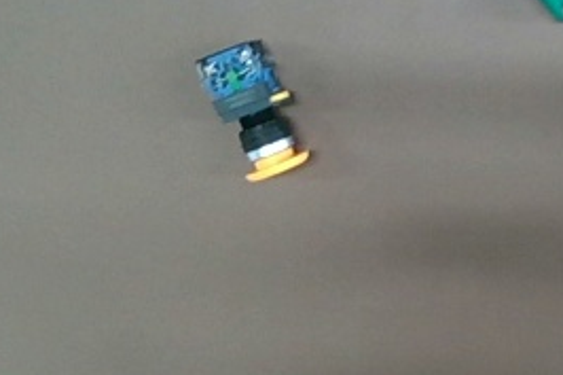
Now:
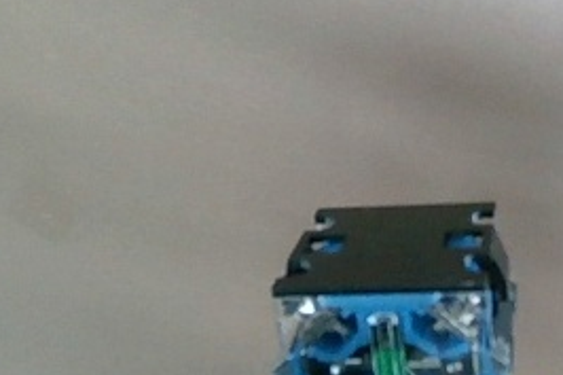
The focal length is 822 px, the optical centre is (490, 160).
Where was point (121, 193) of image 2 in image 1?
out of view
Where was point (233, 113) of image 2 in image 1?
out of view
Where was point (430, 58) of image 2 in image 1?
out of view
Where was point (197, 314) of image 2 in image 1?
[53, 145]
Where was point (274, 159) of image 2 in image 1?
[61, 6]
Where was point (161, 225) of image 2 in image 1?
[3, 84]
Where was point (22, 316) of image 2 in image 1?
out of view
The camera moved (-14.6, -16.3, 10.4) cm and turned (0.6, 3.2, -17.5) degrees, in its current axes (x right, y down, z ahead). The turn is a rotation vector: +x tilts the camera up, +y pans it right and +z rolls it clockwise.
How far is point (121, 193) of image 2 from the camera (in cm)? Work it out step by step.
Match in image 1: out of view, so can't triangulate
Estimated depth ≈ 37.5 cm
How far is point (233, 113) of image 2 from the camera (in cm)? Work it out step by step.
Match in image 1: out of view, so can't triangulate
Estimated depth ≈ 36.5 cm
